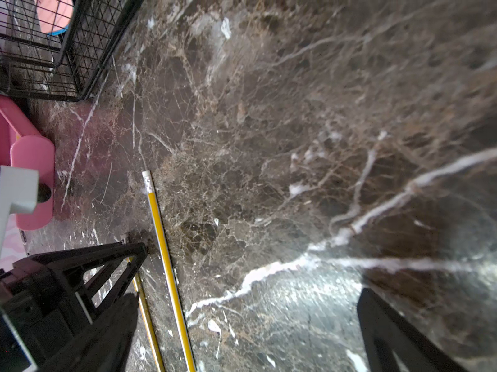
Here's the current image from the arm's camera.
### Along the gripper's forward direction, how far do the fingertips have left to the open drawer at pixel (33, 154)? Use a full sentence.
The remaining forward travel before the fingers are even with the open drawer at pixel (33, 154) is 23.9 cm.

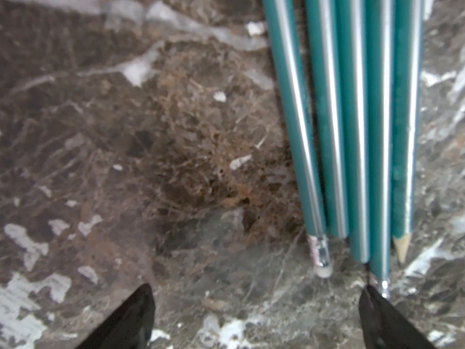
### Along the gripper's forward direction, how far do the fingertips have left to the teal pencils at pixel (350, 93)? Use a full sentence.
The remaining forward travel before the fingers are even with the teal pencils at pixel (350, 93) is 0.7 cm.

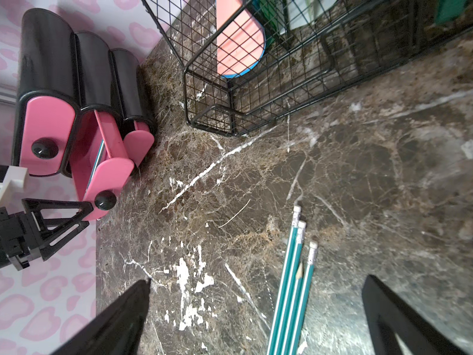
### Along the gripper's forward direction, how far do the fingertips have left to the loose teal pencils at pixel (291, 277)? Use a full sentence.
The remaining forward travel before the fingers are even with the loose teal pencils at pixel (291, 277) is 7.3 cm.

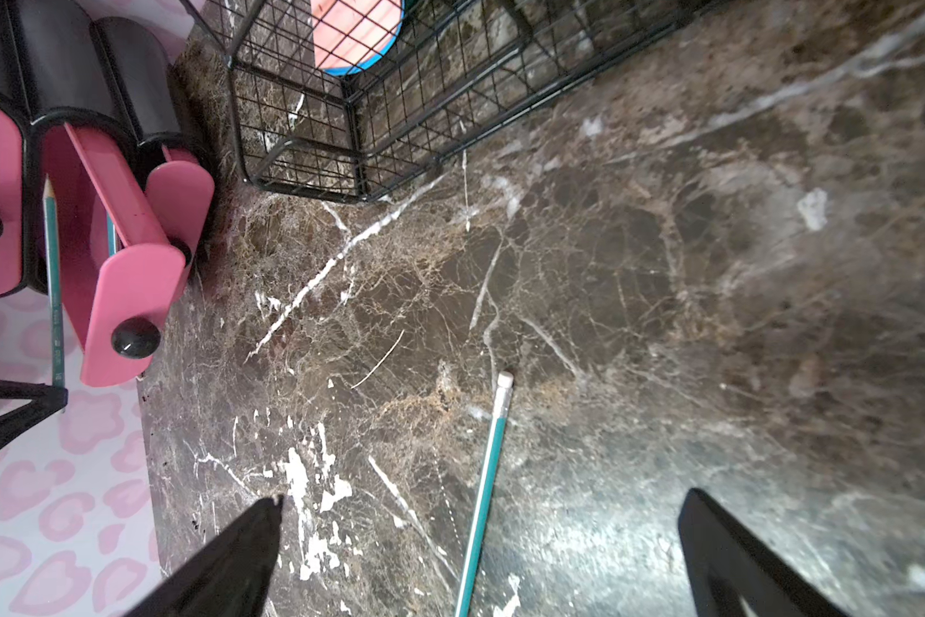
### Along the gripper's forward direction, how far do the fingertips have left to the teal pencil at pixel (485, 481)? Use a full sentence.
The remaining forward travel before the fingers are even with the teal pencil at pixel (485, 481) is 6.9 cm.

